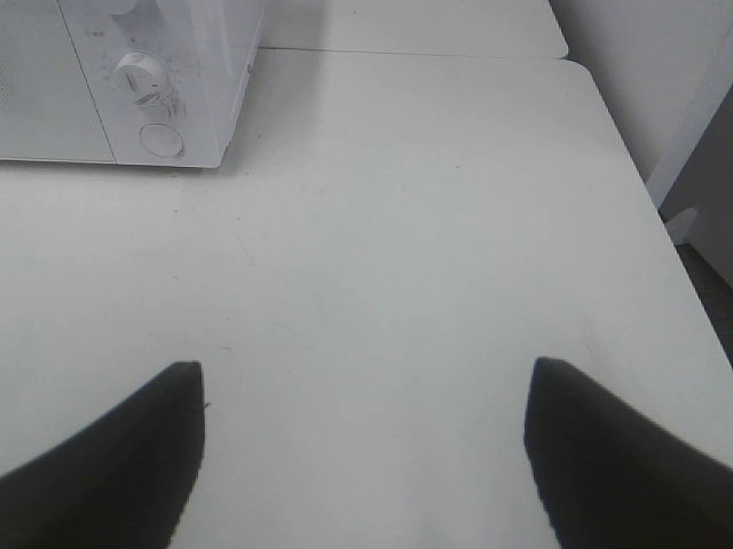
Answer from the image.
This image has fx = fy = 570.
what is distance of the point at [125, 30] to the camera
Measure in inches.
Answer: 16.7 inches
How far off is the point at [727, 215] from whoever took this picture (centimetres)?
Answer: 114.4 centimetres
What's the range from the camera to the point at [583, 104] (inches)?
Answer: 24.6 inches
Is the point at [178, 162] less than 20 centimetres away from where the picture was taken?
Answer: no
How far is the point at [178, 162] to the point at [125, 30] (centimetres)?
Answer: 12.4 centimetres
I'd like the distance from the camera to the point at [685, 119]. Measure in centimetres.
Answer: 52.5 centimetres
